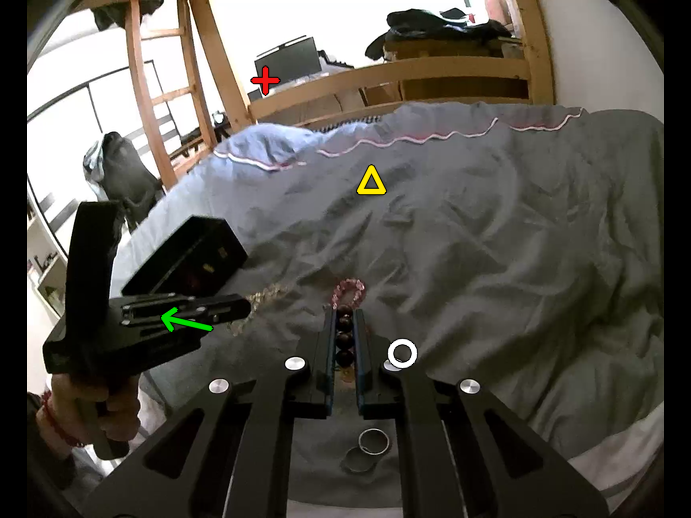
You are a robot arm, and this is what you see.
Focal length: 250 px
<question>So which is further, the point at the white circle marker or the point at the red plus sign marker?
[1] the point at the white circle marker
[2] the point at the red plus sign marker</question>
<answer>[2] the point at the red plus sign marker</answer>
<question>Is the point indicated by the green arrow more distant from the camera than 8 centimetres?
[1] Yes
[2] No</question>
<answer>[1] Yes</answer>
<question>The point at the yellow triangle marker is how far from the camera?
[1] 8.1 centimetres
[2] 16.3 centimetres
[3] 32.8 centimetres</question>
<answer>[3] 32.8 centimetres</answer>
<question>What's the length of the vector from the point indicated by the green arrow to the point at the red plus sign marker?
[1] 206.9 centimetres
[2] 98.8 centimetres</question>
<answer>[1] 206.9 centimetres</answer>
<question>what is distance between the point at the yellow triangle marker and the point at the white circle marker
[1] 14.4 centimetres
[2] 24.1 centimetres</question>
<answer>[2] 24.1 centimetres</answer>
